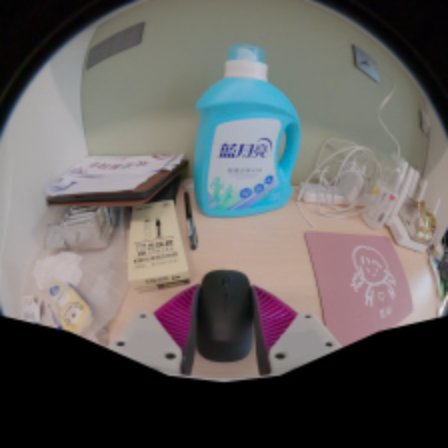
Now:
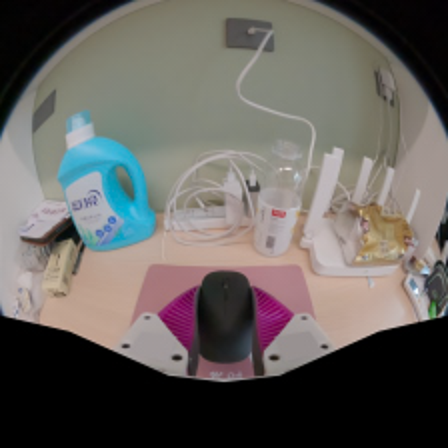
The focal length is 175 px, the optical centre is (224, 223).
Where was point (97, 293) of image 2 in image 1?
[254, 268]
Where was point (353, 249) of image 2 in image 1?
[413, 228]
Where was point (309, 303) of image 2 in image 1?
[399, 261]
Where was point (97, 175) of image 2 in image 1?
[276, 123]
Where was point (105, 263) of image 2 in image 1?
[243, 231]
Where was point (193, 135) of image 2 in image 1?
[327, 121]
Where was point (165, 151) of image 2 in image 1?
[302, 125]
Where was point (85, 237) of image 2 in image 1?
[215, 196]
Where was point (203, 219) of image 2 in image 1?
[330, 194]
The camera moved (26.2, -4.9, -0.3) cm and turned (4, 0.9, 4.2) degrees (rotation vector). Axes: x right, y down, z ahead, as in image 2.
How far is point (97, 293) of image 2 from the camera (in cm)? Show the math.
Same point in image 1: (254, 268)
Lens distortion: too large to triangulate
Estimated depth ~ 22.4 cm
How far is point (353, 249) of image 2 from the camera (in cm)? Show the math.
Same point in image 1: (413, 228)
Lens distortion: too large to triangulate
Estimated depth ~ 22.2 cm
